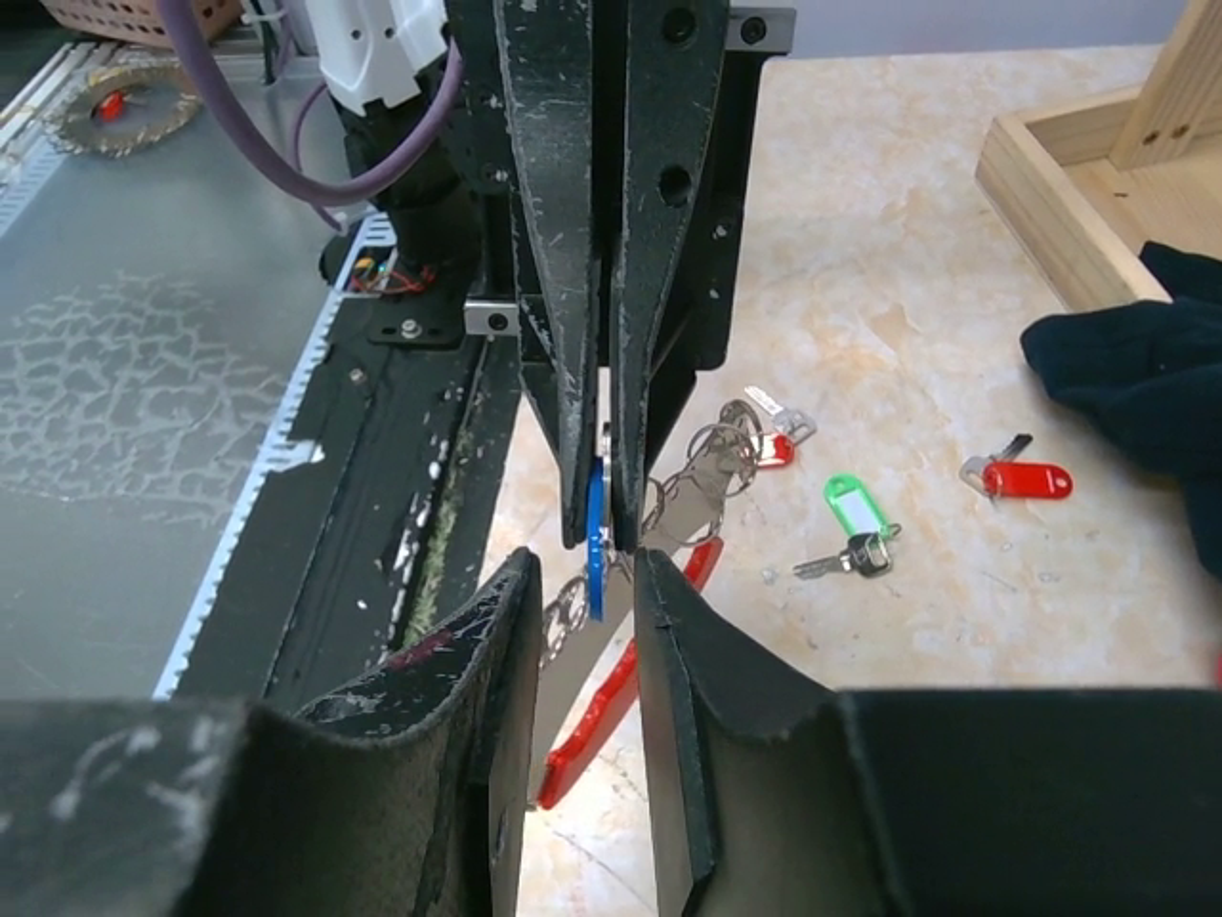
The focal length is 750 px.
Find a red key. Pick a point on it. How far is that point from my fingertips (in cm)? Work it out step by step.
Where the fingertips would meet: at (591, 566), depth ~ 14.9 cm
Red key: at (1007, 478), depth ~ 42.0 cm
Ahead = object depth - fingertip depth = 42.0 - 14.9 = 27.1 cm
Right of the fingertips ~ 22.7 cm
Down from the fingertips ~ -1.2 cm
Straight-line distance = sqrt(ahead**2 + right**2 + down**2) = sqrt(27.1**2 + 22.7**2 + (-1.2)**2) = 35.4 cm
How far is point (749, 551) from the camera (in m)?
0.421
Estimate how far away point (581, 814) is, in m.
0.358
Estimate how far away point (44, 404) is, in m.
0.537
